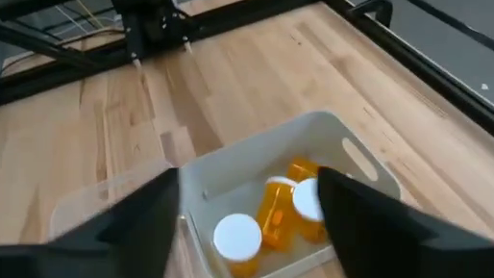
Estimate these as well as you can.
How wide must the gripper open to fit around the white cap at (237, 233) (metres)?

0.043

